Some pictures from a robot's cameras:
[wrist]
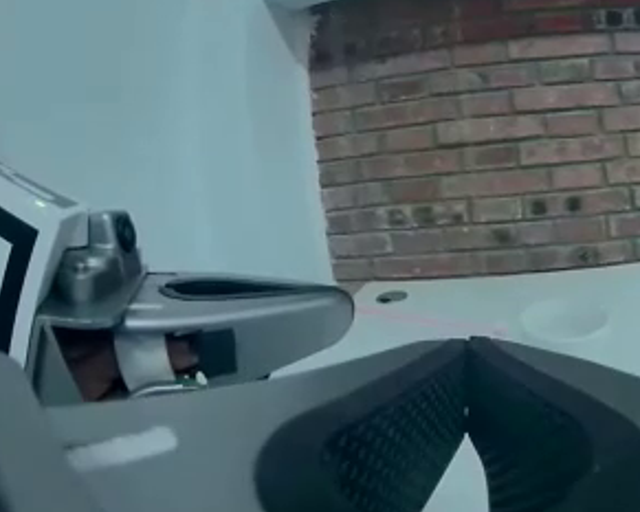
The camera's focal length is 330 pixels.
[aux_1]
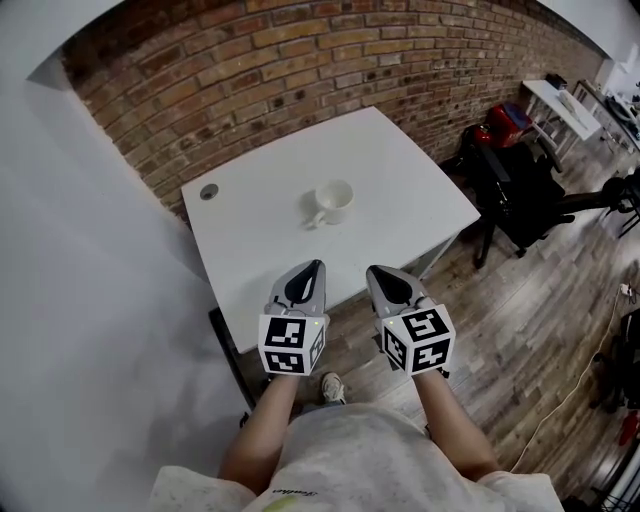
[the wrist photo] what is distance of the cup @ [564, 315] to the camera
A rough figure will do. 31 cm.
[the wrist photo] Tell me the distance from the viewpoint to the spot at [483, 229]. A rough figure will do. 65 cm.
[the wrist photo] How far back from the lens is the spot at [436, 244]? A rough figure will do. 72 cm.
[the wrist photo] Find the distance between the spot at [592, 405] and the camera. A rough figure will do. 6 cm.
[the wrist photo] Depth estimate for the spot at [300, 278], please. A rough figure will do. 79 cm.
